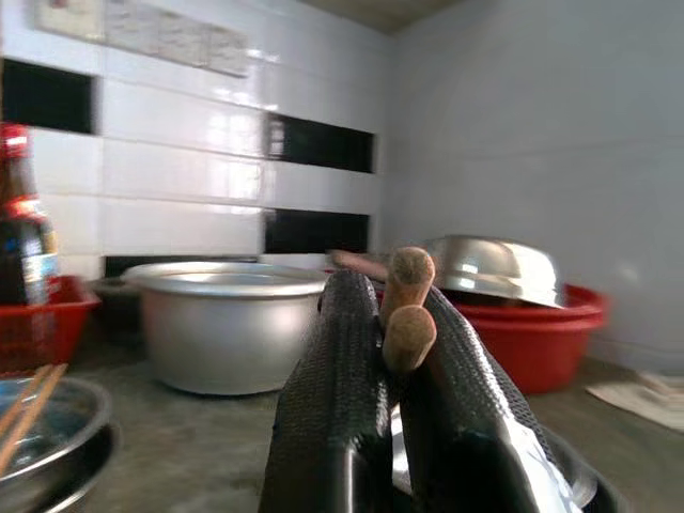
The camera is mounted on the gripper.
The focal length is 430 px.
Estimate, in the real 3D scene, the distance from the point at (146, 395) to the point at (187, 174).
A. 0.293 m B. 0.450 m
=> B
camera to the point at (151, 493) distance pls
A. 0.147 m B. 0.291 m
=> B
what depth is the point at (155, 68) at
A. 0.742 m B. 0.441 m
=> A
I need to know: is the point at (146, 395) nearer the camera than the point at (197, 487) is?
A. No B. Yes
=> A
